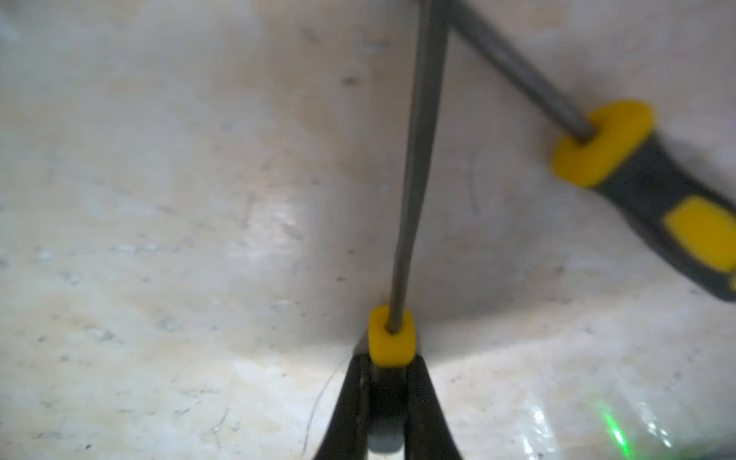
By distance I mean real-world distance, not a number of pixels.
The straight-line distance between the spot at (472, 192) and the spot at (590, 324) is 6.8 cm.
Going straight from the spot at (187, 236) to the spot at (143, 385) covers 7.4 cm.
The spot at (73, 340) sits 8.6 cm from the camera.
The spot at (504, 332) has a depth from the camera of 8.9 cm.
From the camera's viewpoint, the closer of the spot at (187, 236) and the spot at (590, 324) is the spot at (187, 236).
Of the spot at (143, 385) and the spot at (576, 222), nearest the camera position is the spot at (576, 222).
